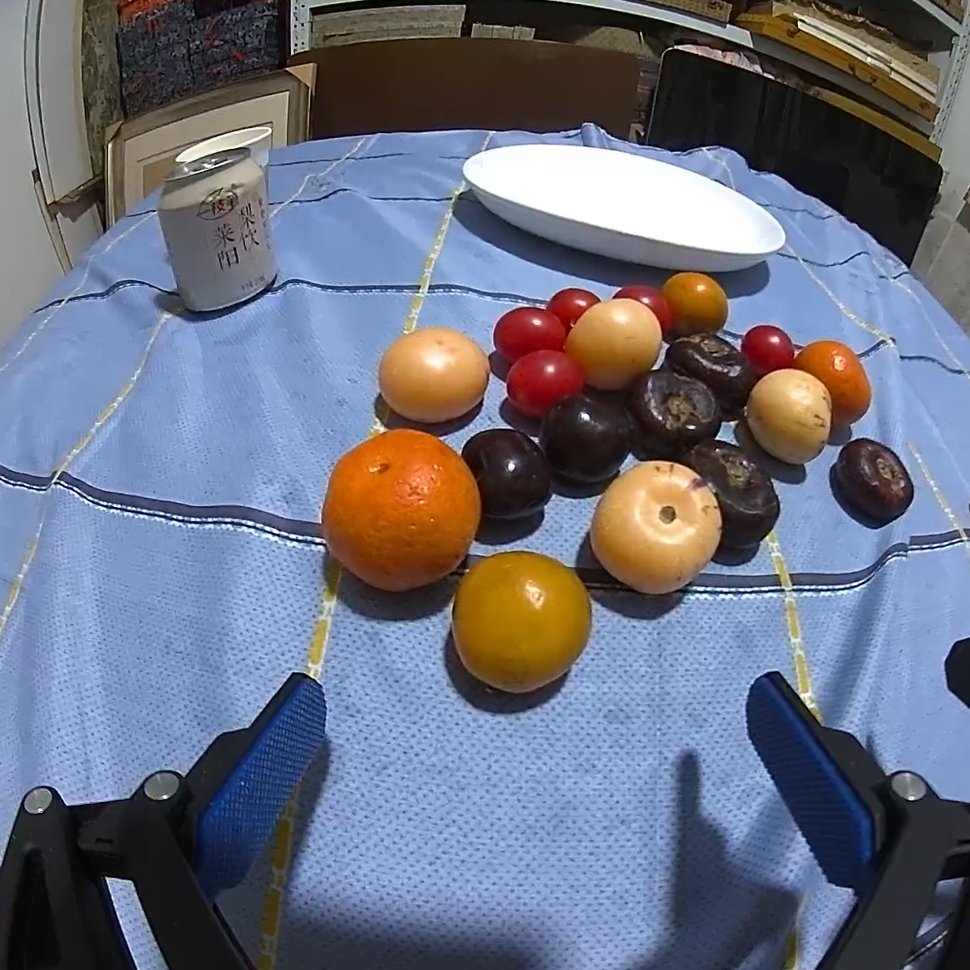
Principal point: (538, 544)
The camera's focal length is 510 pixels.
Prompt: I need the 3D location of the fruits in the camera's coordinate frame (x right, y down, z forward). What is it in meters?
Response: 0.027, -0.040, 0.176

